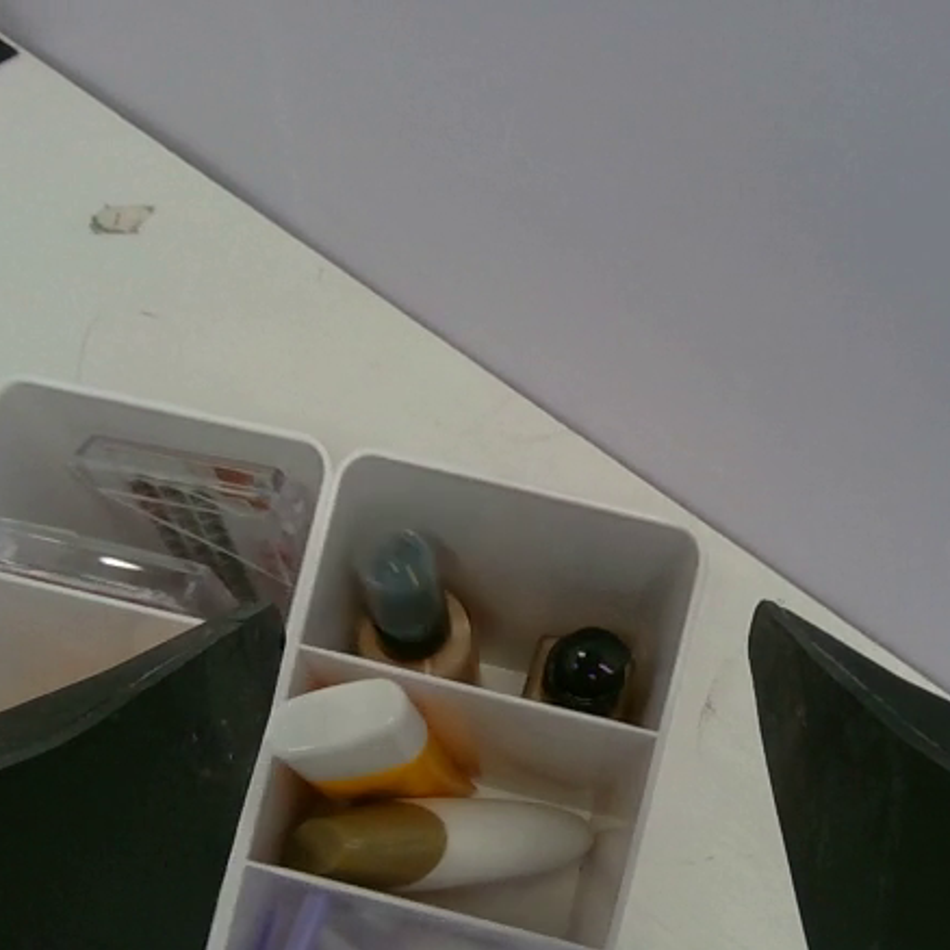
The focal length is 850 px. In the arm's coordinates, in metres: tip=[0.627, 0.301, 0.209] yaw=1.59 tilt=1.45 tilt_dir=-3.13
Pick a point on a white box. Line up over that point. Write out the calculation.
White box: at (506, 495)
Going straight down, the gripper lands at: (505, 796)
Offset right in the image ≈ -0.002 m
Offset up in the image ≈ 0.058 m
Image right, in the arm's axes = (cos(yaw), sin(yaw)) = (cos(1.59), sin(1.59)) = (-0.019, 1.000)
Image up, in the arm's axes = (-sin(yaw), cos(yaw)) = (-1.000, -0.019)
Move = offset right × image right + offset up × image up = -0.002 × (-0.019, 1.000) + 0.058 × (-1.000, -0.019) = (-0.058, -0.003) m
New position = tip + move = (0.627, 0.301) + (-0.058, -0.003) = (0.569, 0.298) m
Length of the move = √((-0.058)² + (-0.003)²) = 0.058 m
Lined up before the move (within 0.02 m)? 0.058 ≥ 0.02, so no
